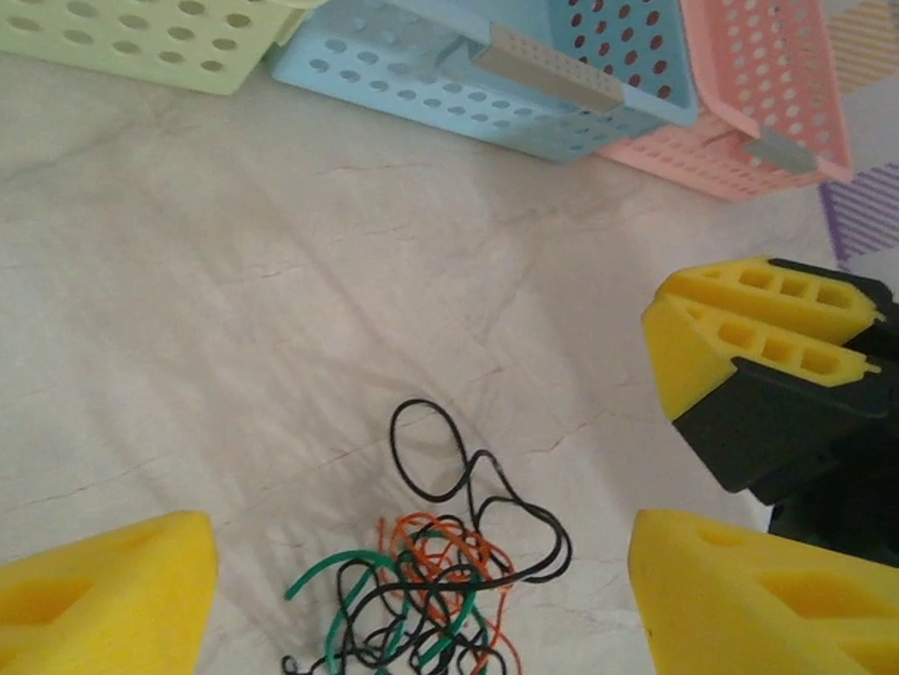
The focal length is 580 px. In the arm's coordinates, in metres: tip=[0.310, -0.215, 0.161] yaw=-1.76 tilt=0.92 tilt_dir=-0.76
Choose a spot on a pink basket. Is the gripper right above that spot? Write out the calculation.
Pink basket: at (769, 133)
Going straight down, the gripper lands at: (187, 513)
Offset right in the image ~ 0.283 m
Offset up in the image ~ 0.205 m
Image right, in the arm's axes = (cos(yaw), sin(yaw)) = (cos(-1.76), sin(-1.76)) = (-0.188, -0.982)
Image up, in the arm's axes = (-sin(yaw), cos(yaw)) = (0.982, -0.188)
Move = offset right * image right + offset up * image up = 0.283 * (-0.188, -0.982) + 0.205 * (0.982, -0.188) = (0.148, -0.316) m
Goal = tip + move = (0.310, -0.215) + (0.148, -0.316) = (0.458, -0.531) m
Distance to move = sqrt(0.148**2 + (-0.316)**2) = 0.349 m
Lined up (within 0.02 m)? 0.349 >= 0.02, so no
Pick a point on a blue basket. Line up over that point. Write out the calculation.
Blue basket: at (552, 61)
Going straight down, the gripper lands at: (187, 513)
Offset right in the image ~ 0.099 m
Offset up in the image ~ 0.172 m
Image right, in the arm's axes = (cos(yaw), sin(yaw)) = (cos(-1.76), sin(-1.76)) = (-0.188, -0.982)
Image up, in the arm's axes = (-sin(yaw), cos(yaw)) = (0.982, -0.188)
Move = offset right * image right + offset up * image up = 0.099 * (-0.188, -0.982) + 0.172 * (0.982, -0.188) = (0.150, -0.130) m
Goal = tip + move = (0.310, -0.215) + (0.150, -0.130) = (0.460, -0.345) m
Distance to move = sqrt(0.150**2 + (-0.130)**2) = 0.198 m
Lined up before moving (within 0.02 m)? 0.198 >= 0.02, so no
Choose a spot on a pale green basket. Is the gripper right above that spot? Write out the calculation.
Pale green basket: at (194, 27)
Going straight down, the gripper lands at: (187, 513)
Offset right in the image ~ -0.027 m
Offset up in the image ~ 0.154 m
Image right, in the arm's axes = (cos(yaw), sin(yaw)) = (cos(-1.76), sin(-1.76)) = (-0.188, -0.982)
Image up, in the arm's axes = (-sin(yaw), cos(yaw)) = (0.982, -0.188)
Move = offset right * image right + offset up * image up = -0.027 * (-0.188, -0.982) + 0.154 * (0.982, -0.188) = (0.156, -0.002) m
Goal = tip + move = (0.310, -0.215) + (0.156, -0.002) = (0.466, -0.217) m
Distance to move = sqrt(0.156**2 + (-0.002)**2) = 0.156 m
Lined up (within 0.02 m)? 0.156 >= 0.02, so no
